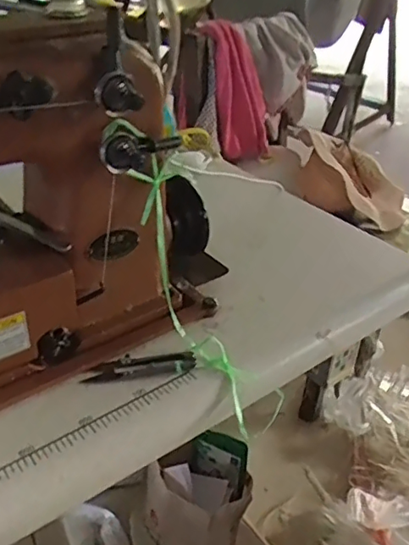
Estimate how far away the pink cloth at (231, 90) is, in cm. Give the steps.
Edge pixels: (224, 20), (248, 160)
Physical span ≈ 32.3 cm
Apparent span = √((248 - 224)² + (160 - 20)²) = 142 px
Focal length ≈ 550 px
Depth = focal length × physical span / apparent span = 550 × 32.3 / 142 = 125.1 cm
